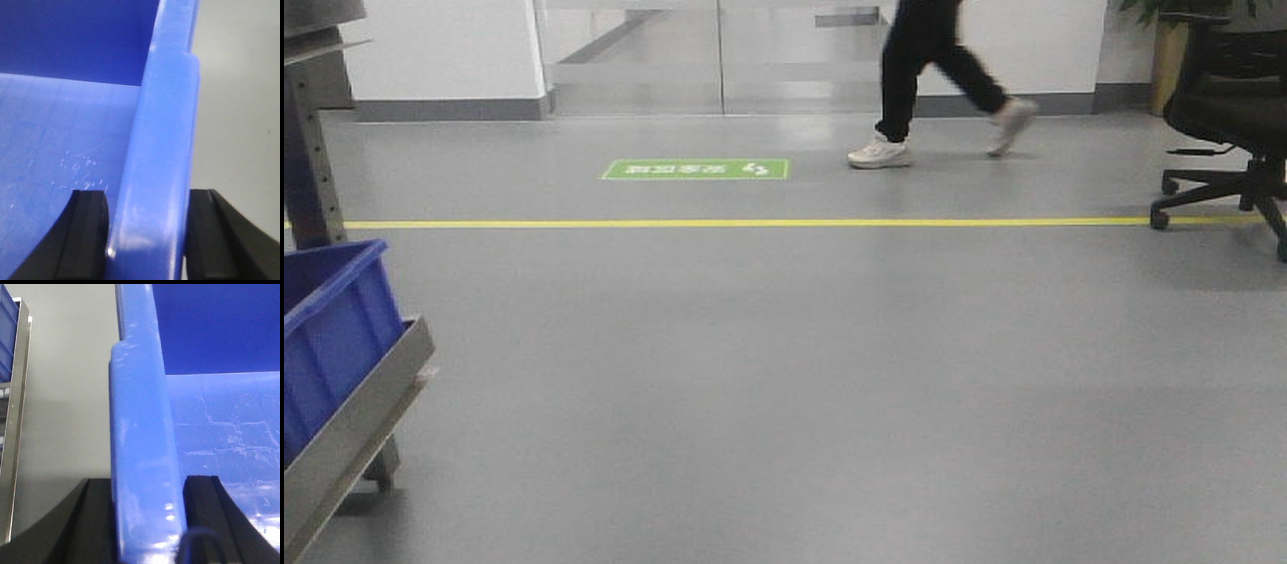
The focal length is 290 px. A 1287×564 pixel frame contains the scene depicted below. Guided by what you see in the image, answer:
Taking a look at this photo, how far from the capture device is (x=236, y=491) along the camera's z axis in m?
0.29

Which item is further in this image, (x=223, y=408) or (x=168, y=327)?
(x=223, y=408)

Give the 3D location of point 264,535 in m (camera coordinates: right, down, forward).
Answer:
(0.113, 0.101, 0.267)

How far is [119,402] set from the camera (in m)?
0.10

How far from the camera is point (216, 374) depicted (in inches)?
12.51

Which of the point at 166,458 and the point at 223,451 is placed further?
the point at 223,451

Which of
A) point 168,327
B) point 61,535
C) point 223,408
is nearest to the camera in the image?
point 61,535

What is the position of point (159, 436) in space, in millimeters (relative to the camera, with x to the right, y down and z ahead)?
(6, 4, 93)

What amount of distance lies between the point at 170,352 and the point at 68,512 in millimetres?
229

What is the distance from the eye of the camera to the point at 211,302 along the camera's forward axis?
225mm

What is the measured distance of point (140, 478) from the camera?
87 mm

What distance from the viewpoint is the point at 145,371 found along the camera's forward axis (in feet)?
0.34

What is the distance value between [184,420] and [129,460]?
22.3 cm

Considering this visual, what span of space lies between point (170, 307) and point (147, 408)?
16.0 cm

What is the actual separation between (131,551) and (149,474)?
21 millimetres

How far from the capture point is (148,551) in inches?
3.10

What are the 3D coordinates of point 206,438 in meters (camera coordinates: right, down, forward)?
(0.068, 0.015, 0.298)

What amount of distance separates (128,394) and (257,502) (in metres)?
0.23

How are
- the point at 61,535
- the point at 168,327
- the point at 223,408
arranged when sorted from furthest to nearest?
the point at 223,408 > the point at 168,327 > the point at 61,535

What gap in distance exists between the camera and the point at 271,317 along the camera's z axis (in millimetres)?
249

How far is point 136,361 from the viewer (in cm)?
10.7

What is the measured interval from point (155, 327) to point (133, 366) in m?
0.02
